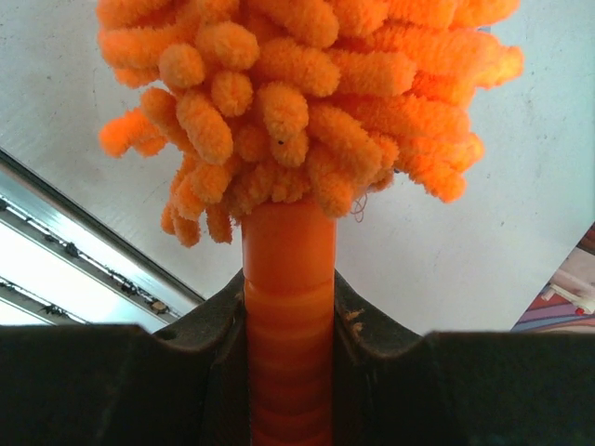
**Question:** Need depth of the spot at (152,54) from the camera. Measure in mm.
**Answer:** 74

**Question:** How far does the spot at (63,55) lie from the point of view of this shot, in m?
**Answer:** 0.151

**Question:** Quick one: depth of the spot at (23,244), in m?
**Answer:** 0.165

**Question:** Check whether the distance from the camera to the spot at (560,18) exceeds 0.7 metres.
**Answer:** no

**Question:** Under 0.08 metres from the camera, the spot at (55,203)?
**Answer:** no

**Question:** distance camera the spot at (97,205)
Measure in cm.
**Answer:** 17.8

